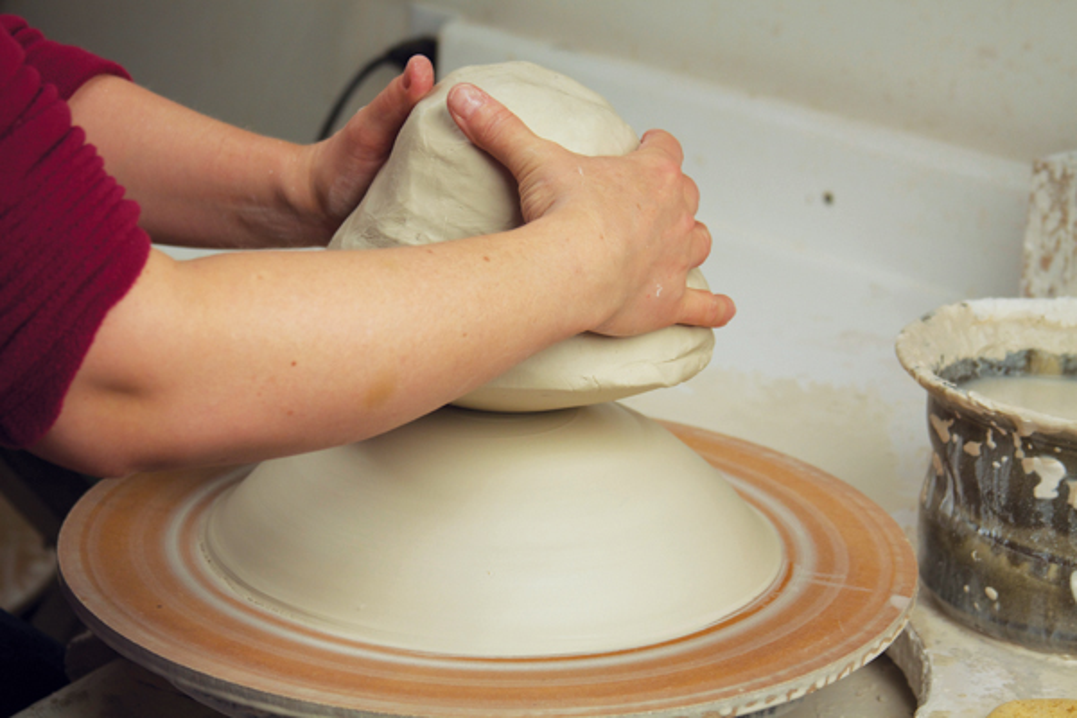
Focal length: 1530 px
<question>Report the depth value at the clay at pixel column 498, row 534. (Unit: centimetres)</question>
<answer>about 86.7 centimeters</answer>
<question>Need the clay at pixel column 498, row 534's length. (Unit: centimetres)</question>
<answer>about 33.0 centimeters</answer>
